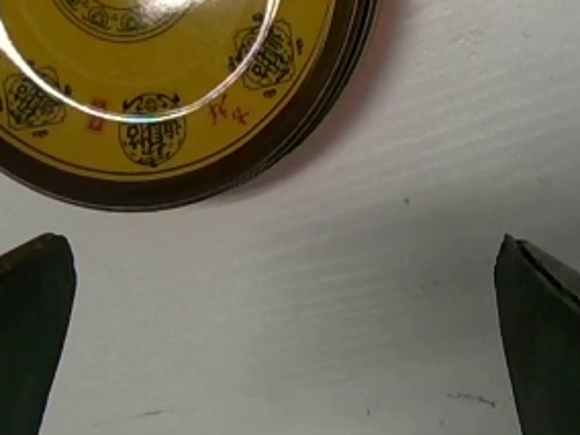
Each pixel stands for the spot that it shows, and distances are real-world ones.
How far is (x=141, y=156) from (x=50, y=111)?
0.113 ft

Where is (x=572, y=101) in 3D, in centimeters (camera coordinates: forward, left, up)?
(22.5, -8.1, 3.3)

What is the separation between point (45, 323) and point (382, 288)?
140mm

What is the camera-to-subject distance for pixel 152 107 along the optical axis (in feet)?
0.810

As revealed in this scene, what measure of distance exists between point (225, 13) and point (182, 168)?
4.8cm

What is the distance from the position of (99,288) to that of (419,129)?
12.9cm

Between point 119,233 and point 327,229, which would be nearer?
point 327,229

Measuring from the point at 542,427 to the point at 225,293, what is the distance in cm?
16.4

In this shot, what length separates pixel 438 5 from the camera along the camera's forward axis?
9.01 inches

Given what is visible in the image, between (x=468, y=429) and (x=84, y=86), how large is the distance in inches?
6.49

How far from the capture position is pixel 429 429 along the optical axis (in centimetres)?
26.6

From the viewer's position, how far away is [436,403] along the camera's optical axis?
263 mm

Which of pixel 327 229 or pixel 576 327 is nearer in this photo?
pixel 576 327

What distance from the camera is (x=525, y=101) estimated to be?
0.229 m

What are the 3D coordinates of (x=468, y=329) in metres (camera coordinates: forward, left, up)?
(0.253, -0.056, -0.035)

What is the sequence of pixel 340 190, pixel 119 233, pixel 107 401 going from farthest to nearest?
1. pixel 107 401
2. pixel 119 233
3. pixel 340 190

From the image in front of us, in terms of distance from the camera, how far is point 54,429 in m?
0.313

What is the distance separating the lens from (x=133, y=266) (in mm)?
283

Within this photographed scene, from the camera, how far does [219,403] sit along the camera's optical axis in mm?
287

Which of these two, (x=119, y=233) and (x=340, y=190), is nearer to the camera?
(x=340, y=190)

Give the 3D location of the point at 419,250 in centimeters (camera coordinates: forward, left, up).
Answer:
(25.0, -4.1, -1.0)

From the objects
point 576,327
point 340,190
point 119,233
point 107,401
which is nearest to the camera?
point 576,327

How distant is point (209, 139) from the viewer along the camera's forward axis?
24.1 centimetres
